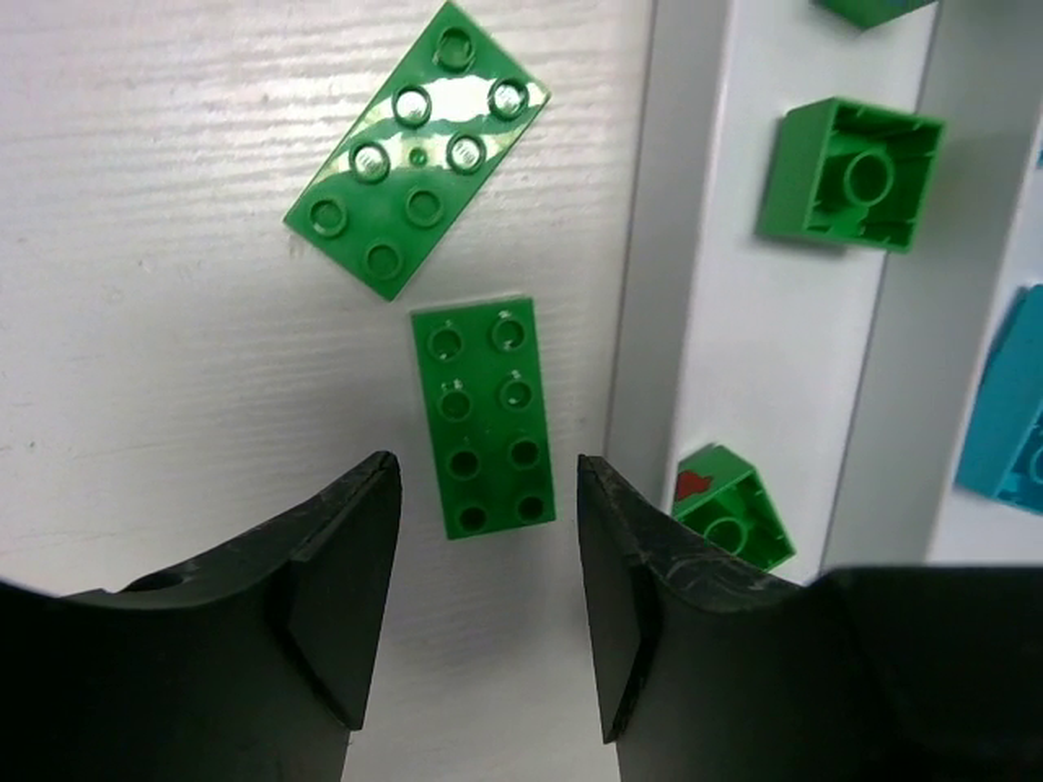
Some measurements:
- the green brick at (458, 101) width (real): 3 cm
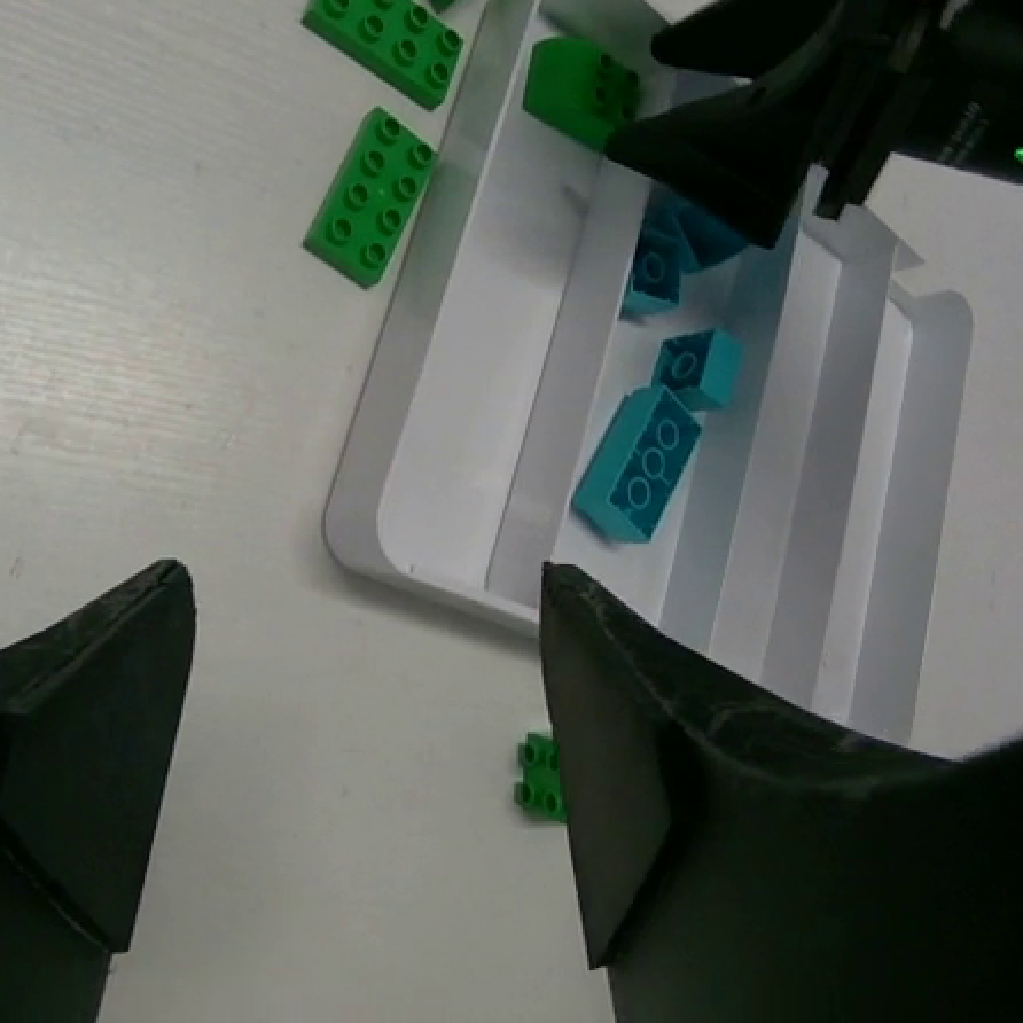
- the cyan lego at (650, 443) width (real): 4 cm
